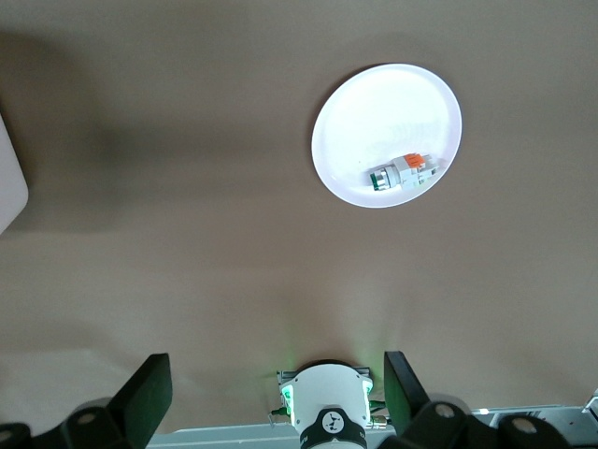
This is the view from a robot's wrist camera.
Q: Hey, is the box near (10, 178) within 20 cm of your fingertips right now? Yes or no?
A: no
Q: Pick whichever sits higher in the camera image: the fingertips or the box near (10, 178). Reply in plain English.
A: The box near (10, 178) is higher in the camera image.
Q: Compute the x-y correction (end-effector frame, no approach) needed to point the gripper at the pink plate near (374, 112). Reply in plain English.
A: I'd say 10.2 cm right and 16.4 cm up.
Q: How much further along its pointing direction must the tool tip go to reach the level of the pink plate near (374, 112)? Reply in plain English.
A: About 29.5 cm along the axis.
